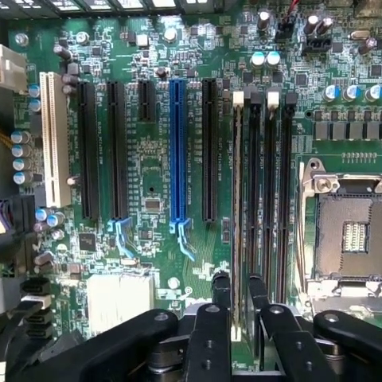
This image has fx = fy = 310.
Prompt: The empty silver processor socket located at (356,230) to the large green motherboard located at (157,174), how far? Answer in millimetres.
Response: about 137 millimetres

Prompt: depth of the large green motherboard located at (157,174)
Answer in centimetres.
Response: about 21.3 centimetres

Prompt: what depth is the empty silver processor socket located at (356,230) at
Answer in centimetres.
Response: about 19.7 centimetres

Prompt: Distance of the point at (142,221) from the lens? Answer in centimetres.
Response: about 21.8 centimetres

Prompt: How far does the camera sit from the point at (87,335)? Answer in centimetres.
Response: about 23.3 centimetres

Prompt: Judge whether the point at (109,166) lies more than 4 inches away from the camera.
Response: yes

